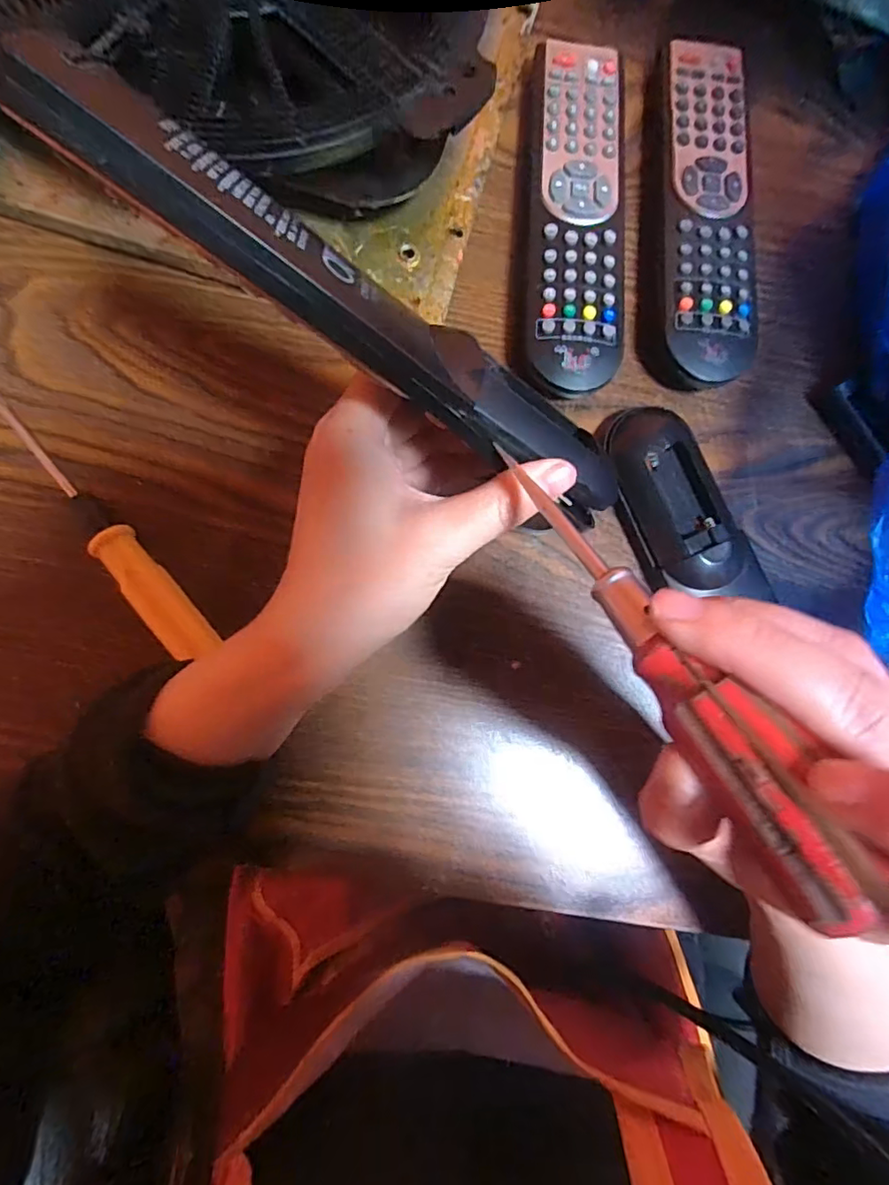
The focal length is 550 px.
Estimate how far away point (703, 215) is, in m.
0.279
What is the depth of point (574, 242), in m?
0.272
